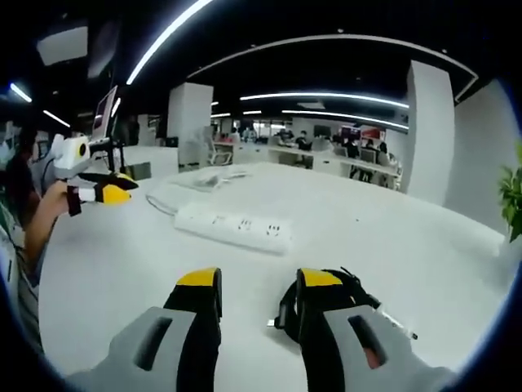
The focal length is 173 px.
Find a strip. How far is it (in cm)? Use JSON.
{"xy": [235, 226], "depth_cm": 26.7}
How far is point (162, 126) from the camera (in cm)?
443.7
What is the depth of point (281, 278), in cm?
19.8
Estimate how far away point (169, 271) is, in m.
0.19
